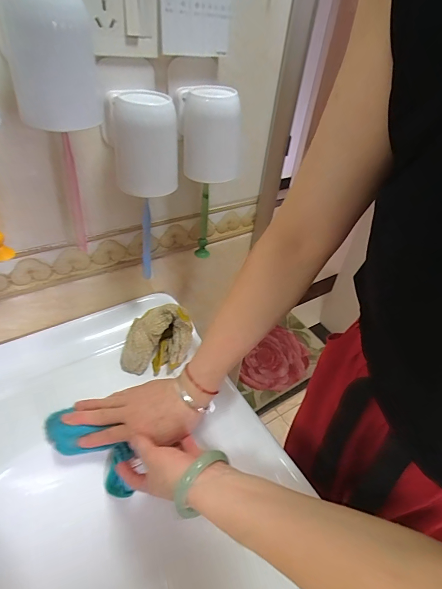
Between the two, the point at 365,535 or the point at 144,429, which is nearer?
the point at 365,535

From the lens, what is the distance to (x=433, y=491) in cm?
36.0

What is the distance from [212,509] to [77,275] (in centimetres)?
36.2

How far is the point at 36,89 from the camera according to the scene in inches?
14.47

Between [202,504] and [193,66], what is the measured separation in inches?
18.62

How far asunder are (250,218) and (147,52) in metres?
0.32

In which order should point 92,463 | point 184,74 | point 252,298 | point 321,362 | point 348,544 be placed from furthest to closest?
point 321,362, point 92,463, point 184,74, point 252,298, point 348,544

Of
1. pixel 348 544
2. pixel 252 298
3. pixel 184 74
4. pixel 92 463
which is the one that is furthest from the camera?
pixel 92 463

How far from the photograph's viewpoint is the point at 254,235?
666mm

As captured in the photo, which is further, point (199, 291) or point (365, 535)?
point (199, 291)

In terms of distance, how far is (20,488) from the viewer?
1.365ft

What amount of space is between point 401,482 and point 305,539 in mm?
196

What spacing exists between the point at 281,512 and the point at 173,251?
416 millimetres

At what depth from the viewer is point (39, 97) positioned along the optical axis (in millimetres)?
382

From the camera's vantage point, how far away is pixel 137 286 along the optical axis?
0.58 metres

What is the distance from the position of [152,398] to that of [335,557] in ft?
0.85

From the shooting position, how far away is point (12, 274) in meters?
0.45

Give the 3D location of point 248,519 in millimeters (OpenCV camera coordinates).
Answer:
(22, 181, 280)

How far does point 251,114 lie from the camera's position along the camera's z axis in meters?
0.50

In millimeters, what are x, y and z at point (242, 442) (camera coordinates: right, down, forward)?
(29, 201, 468)

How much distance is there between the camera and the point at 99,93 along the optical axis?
40.1cm

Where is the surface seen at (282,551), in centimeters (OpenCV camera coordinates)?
(4.6, 19.2, 26.0)

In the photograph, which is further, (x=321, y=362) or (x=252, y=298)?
(x=321, y=362)
